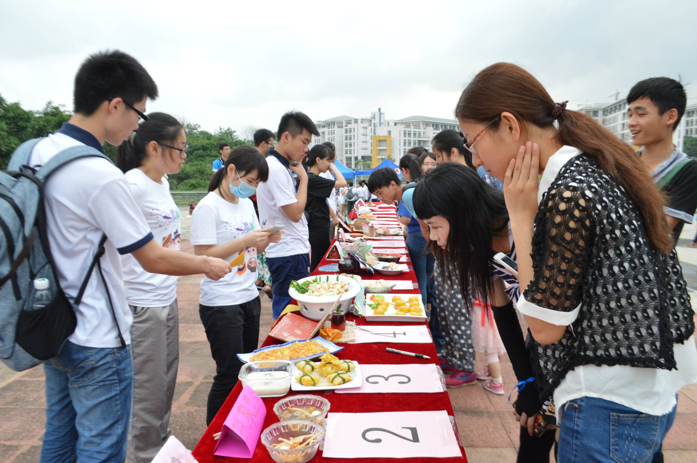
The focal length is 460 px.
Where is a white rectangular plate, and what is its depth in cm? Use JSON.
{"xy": [326, 383], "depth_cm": 137.3}
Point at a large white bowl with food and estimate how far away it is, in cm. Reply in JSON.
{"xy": [322, 301], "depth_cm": 179.7}
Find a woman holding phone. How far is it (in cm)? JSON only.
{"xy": [231, 243], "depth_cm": 191.5}
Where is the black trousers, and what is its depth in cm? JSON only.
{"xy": [228, 345], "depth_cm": 191.2}
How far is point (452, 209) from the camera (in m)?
1.500
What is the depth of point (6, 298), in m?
1.113
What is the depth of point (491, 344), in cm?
251.9
